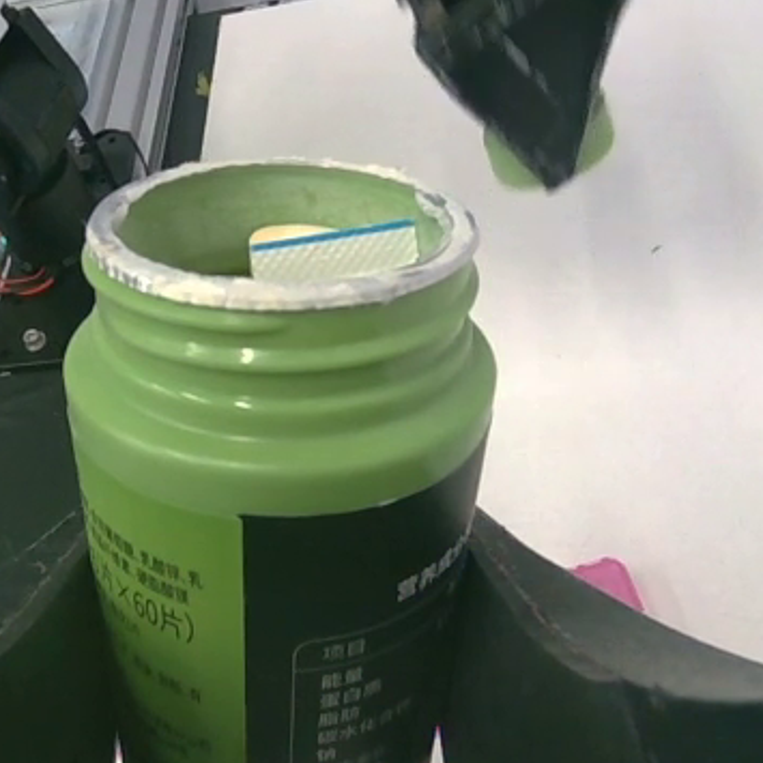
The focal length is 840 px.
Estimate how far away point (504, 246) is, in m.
0.473
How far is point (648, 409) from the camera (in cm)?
39.9
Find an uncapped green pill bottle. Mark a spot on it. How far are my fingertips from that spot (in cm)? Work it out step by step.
Where the fingertips would meet: pixel (280, 505), depth ≈ 14.9 cm
Uncapped green pill bottle: pixel (265, 439), depth ≈ 8.1 cm
Ahead = object depth - fingertip depth = 8.1 - 14.9 = -6.8 cm
Right of the fingertips ≈ -0.1 cm
Down from the fingertips ≈ -1.4 cm
Straight-line distance = √(ahead² + right² + down²) = √((-6.8)² + (-0.1)² + (-1.4)²) = 6.9 cm
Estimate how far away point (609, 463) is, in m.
0.390
